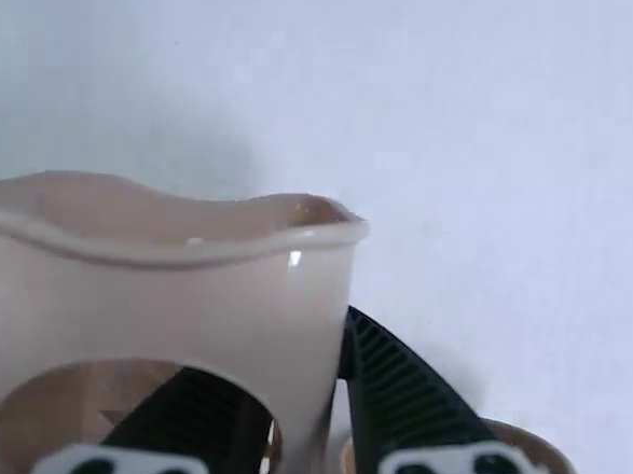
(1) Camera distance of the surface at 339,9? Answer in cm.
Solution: 21.5 centimeters.
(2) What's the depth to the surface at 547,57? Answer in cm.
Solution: 21.3 centimeters.
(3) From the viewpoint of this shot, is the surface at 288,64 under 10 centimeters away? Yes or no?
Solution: No.
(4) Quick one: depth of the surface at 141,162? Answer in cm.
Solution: 21.6 centimeters.
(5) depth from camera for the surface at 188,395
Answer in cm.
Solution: 11.5 centimeters.
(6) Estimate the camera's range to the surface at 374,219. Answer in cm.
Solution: 21.2 centimeters.
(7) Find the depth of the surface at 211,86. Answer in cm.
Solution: 21.6 centimeters.
